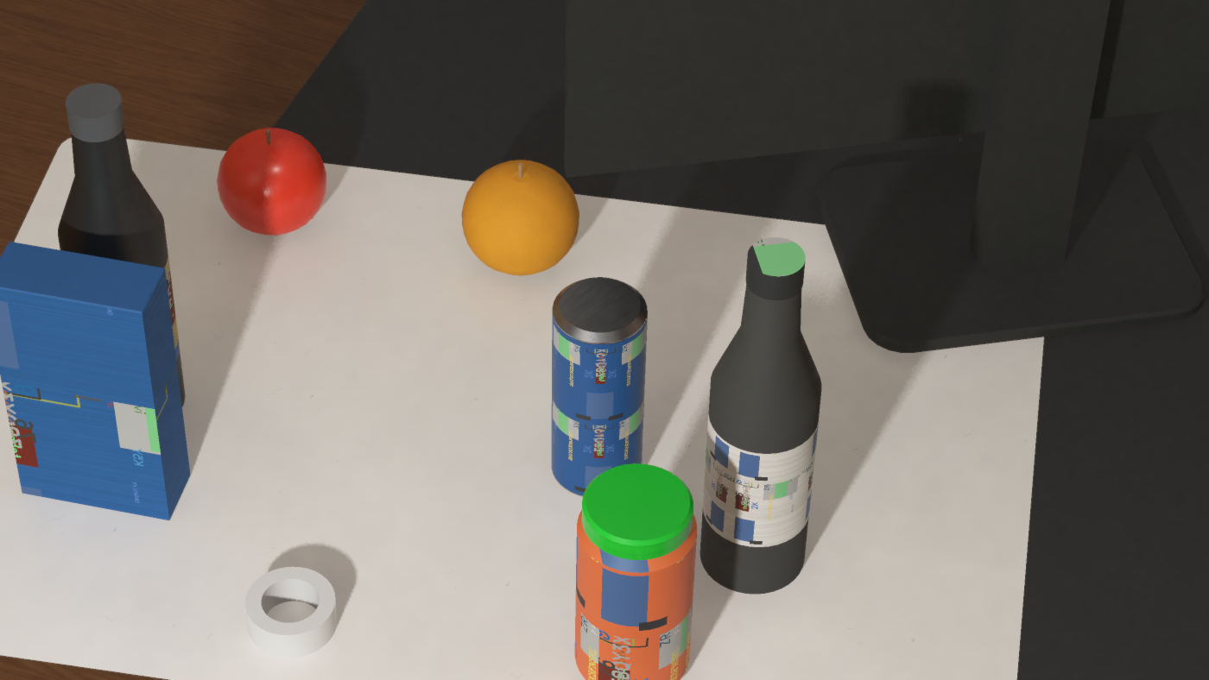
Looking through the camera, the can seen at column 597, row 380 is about 1.58 meters away.
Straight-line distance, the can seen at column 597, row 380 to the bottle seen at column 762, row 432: 0.11 meters.
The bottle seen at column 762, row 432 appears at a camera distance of 1.51 meters.
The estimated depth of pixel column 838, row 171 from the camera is 1.85 meters.
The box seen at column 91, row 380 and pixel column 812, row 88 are 0.46 meters apart.
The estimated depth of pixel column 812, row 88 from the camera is 1.68 meters.
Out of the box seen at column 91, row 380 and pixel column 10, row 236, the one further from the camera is pixel column 10, row 236.
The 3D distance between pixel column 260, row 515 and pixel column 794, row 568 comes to 0.31 meters.
